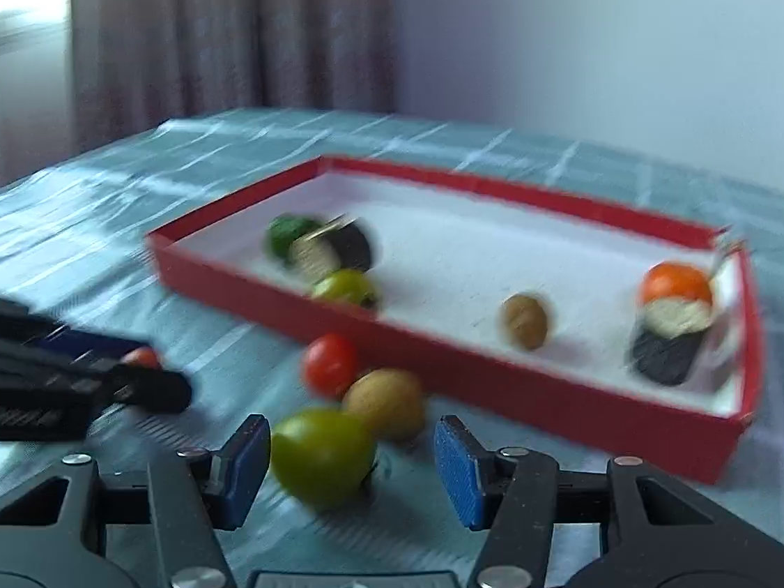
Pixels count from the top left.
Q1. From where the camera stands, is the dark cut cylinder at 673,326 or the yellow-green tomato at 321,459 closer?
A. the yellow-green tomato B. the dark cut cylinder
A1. A

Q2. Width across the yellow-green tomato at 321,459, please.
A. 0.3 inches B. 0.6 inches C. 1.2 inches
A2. C

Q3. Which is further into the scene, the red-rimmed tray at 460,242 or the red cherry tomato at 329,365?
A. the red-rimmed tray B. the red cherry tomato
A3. A

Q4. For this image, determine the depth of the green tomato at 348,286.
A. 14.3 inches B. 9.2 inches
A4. B

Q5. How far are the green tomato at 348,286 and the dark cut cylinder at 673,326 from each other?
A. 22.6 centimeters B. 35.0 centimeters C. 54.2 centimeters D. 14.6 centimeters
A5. D

